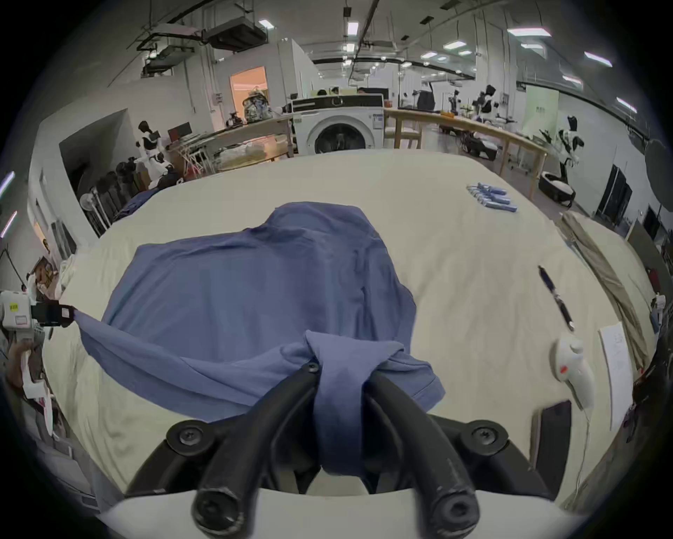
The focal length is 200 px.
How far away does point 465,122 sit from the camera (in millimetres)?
957

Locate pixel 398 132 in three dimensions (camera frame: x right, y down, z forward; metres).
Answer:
(0.438, -0.972, 1.156)

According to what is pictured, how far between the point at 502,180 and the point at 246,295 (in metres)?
0.959

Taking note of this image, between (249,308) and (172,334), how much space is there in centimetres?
14.7

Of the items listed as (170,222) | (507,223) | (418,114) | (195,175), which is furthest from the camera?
(195,175)

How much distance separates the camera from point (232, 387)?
0.452ft

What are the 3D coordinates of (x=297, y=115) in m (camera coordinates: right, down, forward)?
(-0.253, -0.991, 1.017)

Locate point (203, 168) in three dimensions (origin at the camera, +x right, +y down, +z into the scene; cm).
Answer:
(-287.8, -218.6, 331.5)

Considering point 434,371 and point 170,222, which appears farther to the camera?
point 170,222

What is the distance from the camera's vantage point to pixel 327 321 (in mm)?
233

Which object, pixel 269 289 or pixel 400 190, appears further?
pixel 400 190

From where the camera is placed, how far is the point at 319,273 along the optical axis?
281mm

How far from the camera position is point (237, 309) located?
26.6cm

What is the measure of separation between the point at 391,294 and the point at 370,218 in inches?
7.60

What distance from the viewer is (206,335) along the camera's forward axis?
0.781 ft

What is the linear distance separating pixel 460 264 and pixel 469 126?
143.6 centimetres

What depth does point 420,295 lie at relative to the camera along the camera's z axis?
0.255 meters

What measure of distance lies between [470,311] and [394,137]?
4.670 feet

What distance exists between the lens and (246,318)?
25.5cm

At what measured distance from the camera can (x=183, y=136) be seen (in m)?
3.289

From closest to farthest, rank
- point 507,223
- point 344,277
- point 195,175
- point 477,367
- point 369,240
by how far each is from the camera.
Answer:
point 477,367 < point 344,277 < point 369,240 < point 507,223 < point 195,175

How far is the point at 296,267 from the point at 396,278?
151 millimetres
